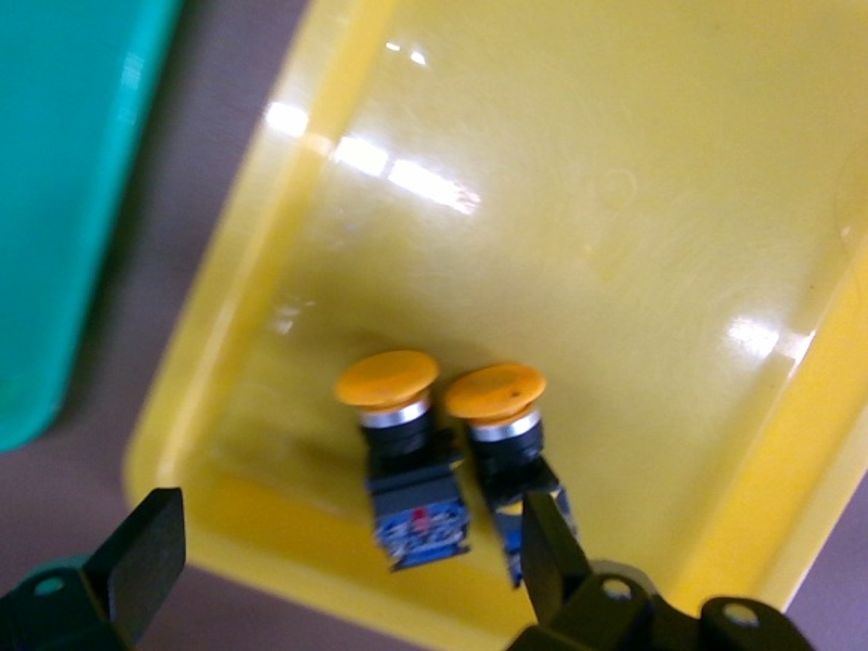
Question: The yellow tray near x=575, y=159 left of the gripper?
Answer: no

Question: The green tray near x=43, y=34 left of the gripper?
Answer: yes

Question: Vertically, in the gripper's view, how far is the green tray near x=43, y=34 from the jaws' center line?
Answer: 14.8 centimeters up

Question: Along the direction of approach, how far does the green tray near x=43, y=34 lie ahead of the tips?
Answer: 6.0 centimeters

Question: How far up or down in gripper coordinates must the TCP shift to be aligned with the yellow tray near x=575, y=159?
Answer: 10.6 centimeters up

